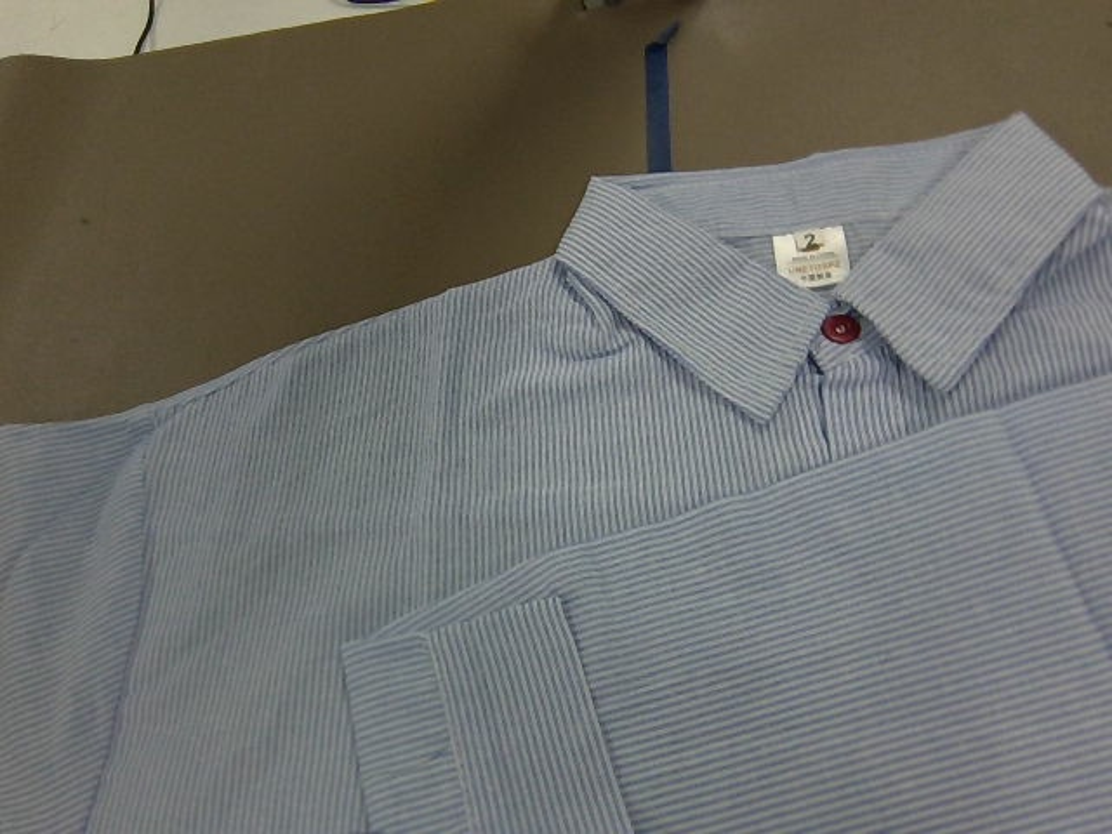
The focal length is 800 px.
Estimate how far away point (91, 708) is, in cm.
27.5
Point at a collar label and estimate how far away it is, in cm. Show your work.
Location: (812, 256)
Edge pixels: (777, 264), (846, 252)
Size in the image = sqrt((846 - 777)^2 + (264 - 252)^2) = 70 px
Actual size: about 2.5 cm
Depth = focal length * actual size / size in the image = 800 * 2.5 / 70 = 28.6 cm
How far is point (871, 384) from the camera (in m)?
0.27
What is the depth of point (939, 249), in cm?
28.2
